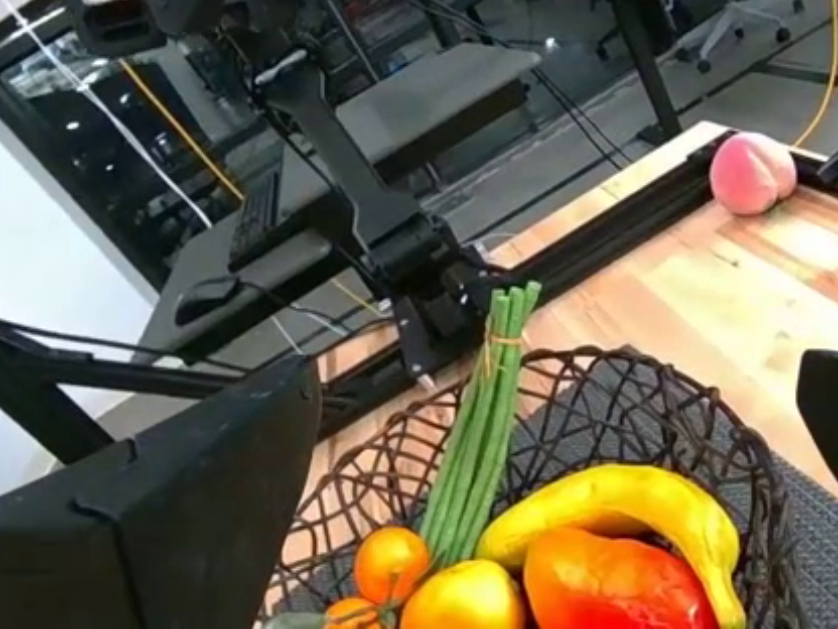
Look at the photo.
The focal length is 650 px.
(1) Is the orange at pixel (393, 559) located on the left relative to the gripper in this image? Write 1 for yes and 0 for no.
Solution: 1
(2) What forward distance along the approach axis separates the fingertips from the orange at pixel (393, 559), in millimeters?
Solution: Around 199 millimeters to go.
